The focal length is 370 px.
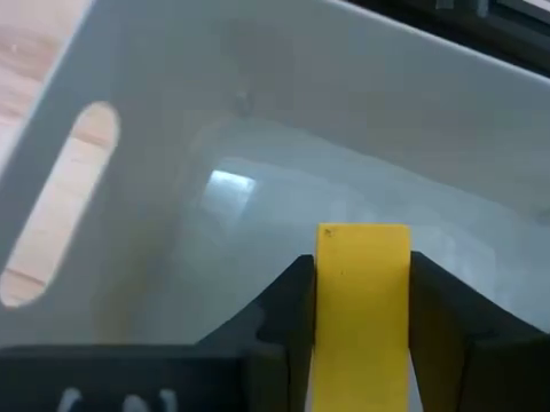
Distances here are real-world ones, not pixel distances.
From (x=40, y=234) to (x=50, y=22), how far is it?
98mm

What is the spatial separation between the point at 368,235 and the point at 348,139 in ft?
0.241

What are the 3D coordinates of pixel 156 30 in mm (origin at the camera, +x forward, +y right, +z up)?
(112, -34, 51)

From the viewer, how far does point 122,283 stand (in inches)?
6.35

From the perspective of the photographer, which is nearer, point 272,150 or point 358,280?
point 358,280

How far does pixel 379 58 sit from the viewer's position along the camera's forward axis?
4.04 inches

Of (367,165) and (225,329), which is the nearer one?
(225,329)

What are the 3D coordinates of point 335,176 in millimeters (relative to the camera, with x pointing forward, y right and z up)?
(166, 28, 13)

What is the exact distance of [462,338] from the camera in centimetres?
6.1

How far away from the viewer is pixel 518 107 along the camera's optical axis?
0.100 m

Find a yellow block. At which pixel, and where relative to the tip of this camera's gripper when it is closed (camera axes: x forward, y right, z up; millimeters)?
[363, 332], offset (-17, -1, -12)

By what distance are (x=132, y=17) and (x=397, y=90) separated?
7.8 centimetres

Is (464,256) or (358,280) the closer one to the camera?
(358,280)

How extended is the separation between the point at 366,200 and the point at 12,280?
6.01 inches

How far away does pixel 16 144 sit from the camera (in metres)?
0.088

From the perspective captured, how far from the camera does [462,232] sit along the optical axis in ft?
0.520

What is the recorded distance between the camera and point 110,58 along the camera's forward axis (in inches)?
4.02

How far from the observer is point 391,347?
8.9 cm
